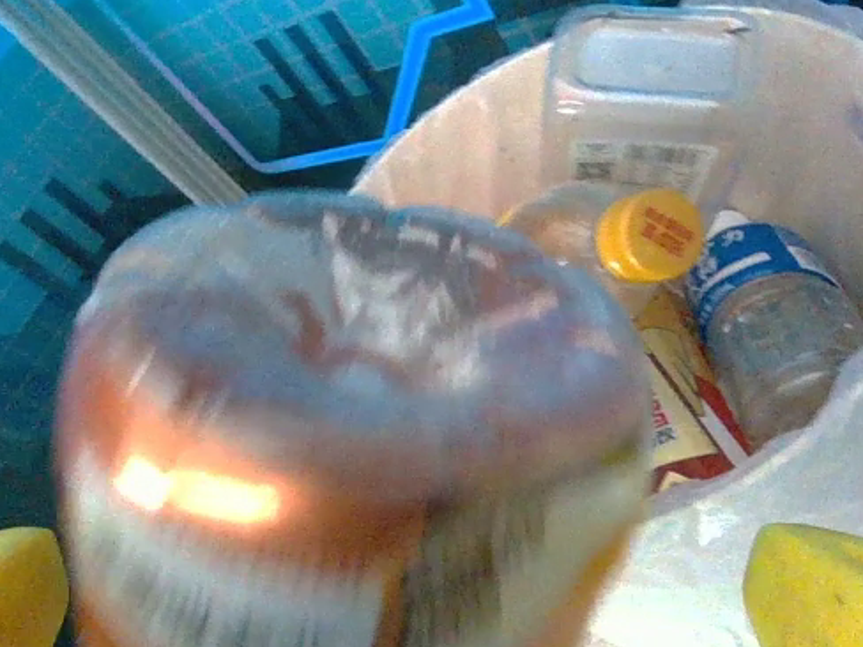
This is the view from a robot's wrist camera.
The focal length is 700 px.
To come in line with the gripper, the thin translucent plastic bag at pixel (851, 119) has to travel across the image to the left.
If the robot picked up the yellow-capped bottle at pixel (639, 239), it would carry it to the thin translucent plastic bag at pixel (851, 119) by moving it to the right in the frame.
best vertical move in the frame to get away from the thin translucent plastic bag at pixel (851, 119): down
The yellow-capped bottle is the target; the vertical direction the thin translucent plastic bag at pixel (851, 119) needs to travel in the image is down.
